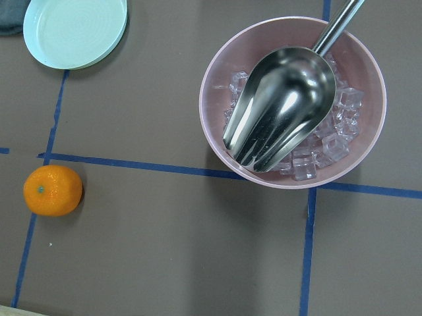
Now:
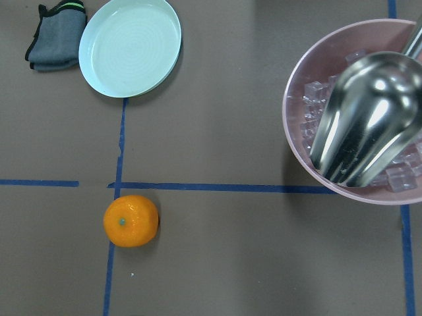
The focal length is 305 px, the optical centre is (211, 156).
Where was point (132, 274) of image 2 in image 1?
[51, 244]
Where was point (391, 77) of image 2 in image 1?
[302, 71]
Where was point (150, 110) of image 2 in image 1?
[88, 85]
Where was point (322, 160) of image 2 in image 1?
[232, 144]
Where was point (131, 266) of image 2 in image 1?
[50, 237]
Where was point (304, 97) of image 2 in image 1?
[230, 85]
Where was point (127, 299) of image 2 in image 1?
[42, 269]
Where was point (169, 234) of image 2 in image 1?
[92, 208]
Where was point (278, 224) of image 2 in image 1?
[196, 205]
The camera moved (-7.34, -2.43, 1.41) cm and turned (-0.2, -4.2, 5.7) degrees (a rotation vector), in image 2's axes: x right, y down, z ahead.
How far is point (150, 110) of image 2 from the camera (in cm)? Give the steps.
In image 1: (88, 85)
Lens distortion: small
With the camera's turn undone = (88, 85) rotated by (0.2, 4.2, -5.7) degrees = (107, 97)
Parallax in x = 107 - 150 = -43 px
Pixels from centre = 107 - 211 = -104 px
Depth = (focal length * move right - pixels from centre * move ahead) / parallax = (305 * (-7.34) - (-104) * 1.41) / (-43) = (-2238.7 - (-146.64)) / (-43) = -2092.06 / (-43) = 48.7 cm
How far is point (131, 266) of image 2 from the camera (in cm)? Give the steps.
In image 1: (50, 237)
Lens distortion: small
With the camera's turn undone = (50, 237) rotated by (0.2, 4.2, -5.7) degrees = (86, 247)
Parallax in x = 86 - 131 = -45 px
Pixels from centre = 86 - 211 = -125 px
Depth = (focal length * move right - pixels from centre * move ahead) / parallax = (305 * (-7.34) - (-125) * 1.41) / (-45) = (-2238.7 - (-176.25)) / (-45) = -2062.45 / (-45) = 45.8 cm
